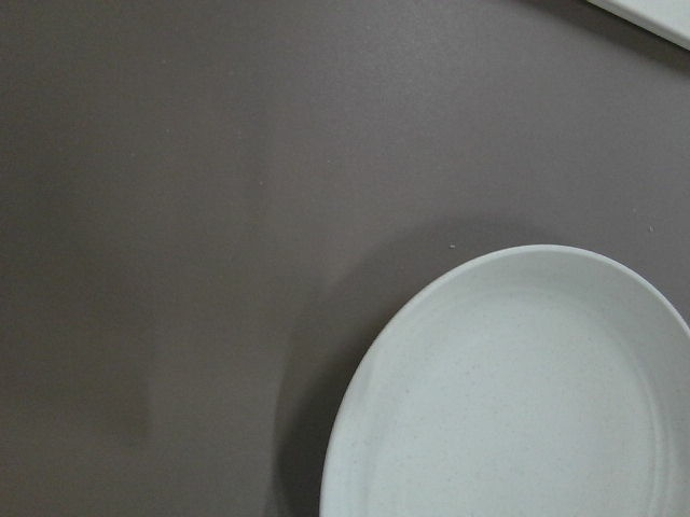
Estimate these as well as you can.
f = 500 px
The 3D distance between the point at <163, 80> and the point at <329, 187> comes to 7.6 cm.
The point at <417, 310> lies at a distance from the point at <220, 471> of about 9.8 cm.
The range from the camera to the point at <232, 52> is 20.2 cm.
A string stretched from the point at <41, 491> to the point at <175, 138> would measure 13.5 cm.
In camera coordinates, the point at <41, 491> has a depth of 17.4 cm.
